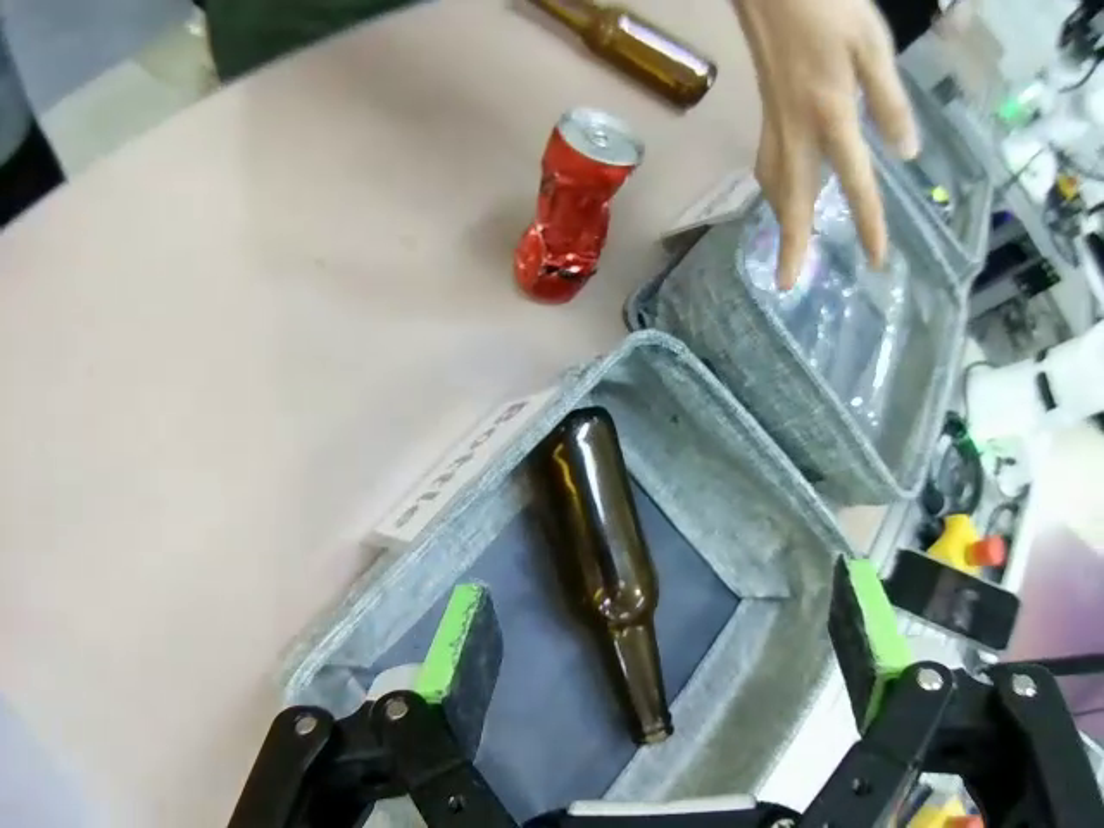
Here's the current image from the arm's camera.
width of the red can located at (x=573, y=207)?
About 43 mm.
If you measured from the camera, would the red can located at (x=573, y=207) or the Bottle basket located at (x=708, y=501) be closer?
The red can.
